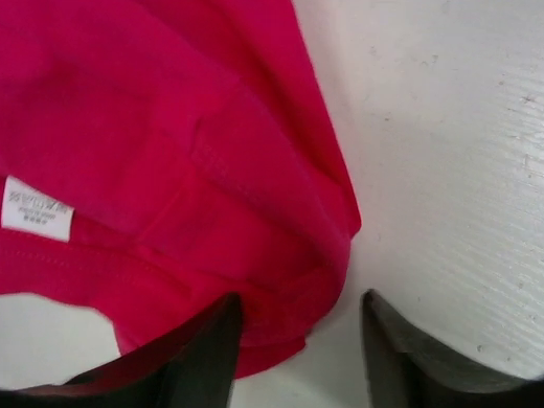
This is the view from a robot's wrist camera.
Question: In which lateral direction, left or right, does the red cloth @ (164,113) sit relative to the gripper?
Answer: left

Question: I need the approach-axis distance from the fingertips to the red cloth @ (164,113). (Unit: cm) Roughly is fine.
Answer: 4 centimetres

